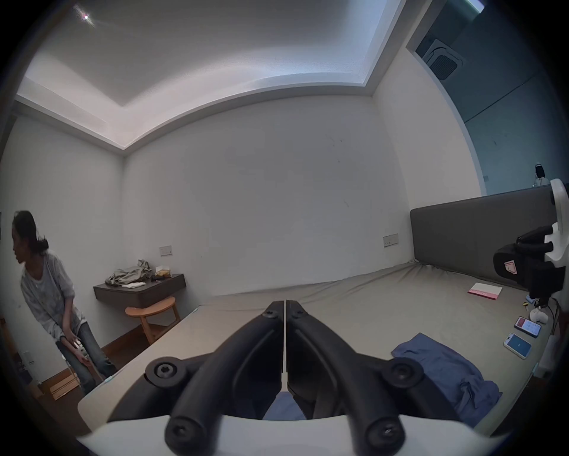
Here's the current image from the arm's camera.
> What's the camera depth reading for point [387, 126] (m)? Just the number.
1.4
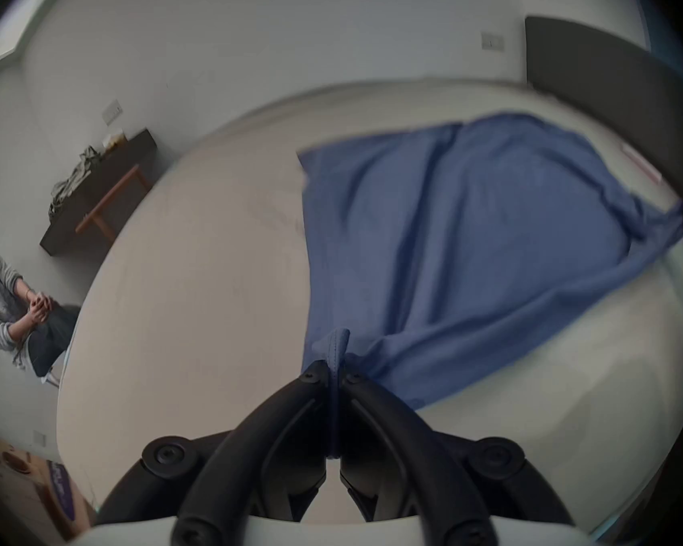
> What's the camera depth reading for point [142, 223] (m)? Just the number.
0.5
